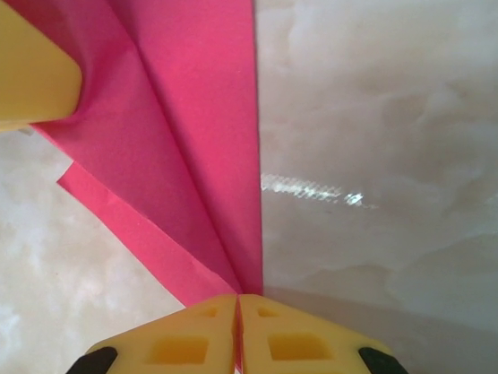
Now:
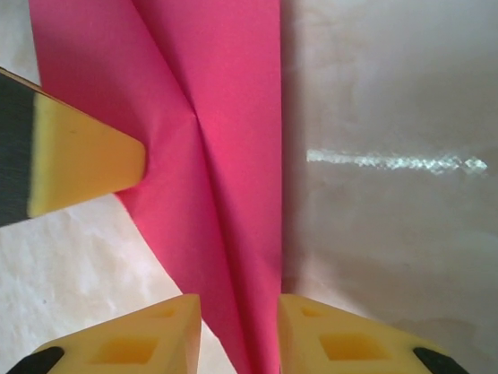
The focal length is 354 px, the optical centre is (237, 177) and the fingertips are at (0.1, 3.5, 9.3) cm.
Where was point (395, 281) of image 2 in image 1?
[317, 230]
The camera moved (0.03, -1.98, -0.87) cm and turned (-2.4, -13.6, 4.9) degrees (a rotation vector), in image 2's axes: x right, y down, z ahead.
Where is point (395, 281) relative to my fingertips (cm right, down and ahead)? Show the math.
Same point in image 1: (317, 230)
Lens distortion: small
Without the rotation = (317, 230) rotated by (2.4, 13.6, -4.9) degrees = (416, 208)
Parallax in y = 208 - 281 = -73 px
Pixels from centre = 208 - 177 = 31 px
Depth = (focal length × move down - pixels from centre × move ahead) / parallax = (354 × (-1.98) - 31 × (-0.87)) / (-73) = (-700.92 - (-26.97)) / (-73) = -673.95 / (-73) = 9.2 cm
Right of the camera = (x - centre x) × depth / focal length = (395 - 237) × 9.2 / 354 = 4.1 cm
Down from the camera = (y - centre y) × depth / focal length = (281 - 177) × 9.2 / 354 = 2.7 cm
From the fingertips = (right, down, depth) - fingertips = (4.1, 2.7, 9.2) - (0.1, 3.5, 9.3) = (4.0, -0.8, -0.1) cm
Between the fingers? maybe
